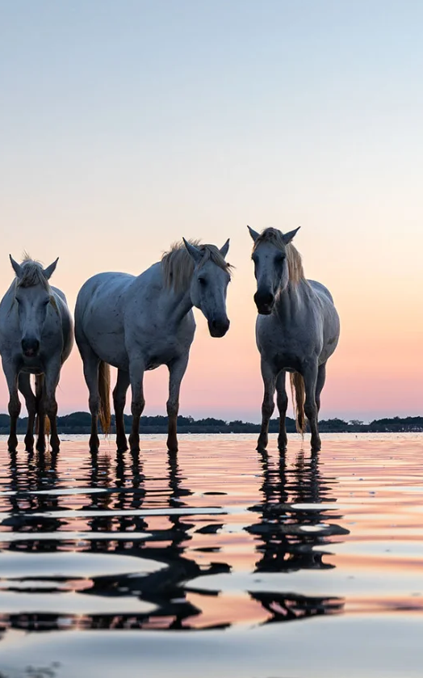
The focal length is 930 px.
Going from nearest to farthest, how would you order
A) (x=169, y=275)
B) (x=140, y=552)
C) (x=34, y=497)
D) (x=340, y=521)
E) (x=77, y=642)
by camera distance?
(x=77, y=642) < (x=140, y=552) < (x=340, y=521) < (x=34, y=497) < (x=169, y=275)

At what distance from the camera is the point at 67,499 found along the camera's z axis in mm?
6182

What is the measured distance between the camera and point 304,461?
11.0 m

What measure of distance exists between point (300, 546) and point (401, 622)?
1.36m

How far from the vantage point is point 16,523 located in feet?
15.9

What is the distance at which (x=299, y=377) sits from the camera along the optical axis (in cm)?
1515

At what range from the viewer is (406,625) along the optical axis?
251cm

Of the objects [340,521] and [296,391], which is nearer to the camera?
[340,521]

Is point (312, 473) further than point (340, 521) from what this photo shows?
Yes

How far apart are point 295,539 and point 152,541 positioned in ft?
2.05

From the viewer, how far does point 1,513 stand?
532 centimetres

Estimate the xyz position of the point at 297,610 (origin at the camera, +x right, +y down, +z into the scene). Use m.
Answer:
(0.25, 0.78, 2.66)

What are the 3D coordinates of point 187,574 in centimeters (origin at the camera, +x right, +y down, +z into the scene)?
(-8, 81, 322)

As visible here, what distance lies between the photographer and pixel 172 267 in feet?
40.2

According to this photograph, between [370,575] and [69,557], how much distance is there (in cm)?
119

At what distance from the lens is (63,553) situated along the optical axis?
149 inches

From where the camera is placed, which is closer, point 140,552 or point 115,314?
point 140,552

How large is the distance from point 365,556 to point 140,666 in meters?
1.77

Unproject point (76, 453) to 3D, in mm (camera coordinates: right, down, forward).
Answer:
(-2018, 1710, 13857)

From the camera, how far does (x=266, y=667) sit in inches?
82.5

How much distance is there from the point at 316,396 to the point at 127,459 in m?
5.31

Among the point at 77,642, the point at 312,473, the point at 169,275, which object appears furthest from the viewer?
the point at 169,275

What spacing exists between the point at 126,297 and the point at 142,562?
32.2 ft
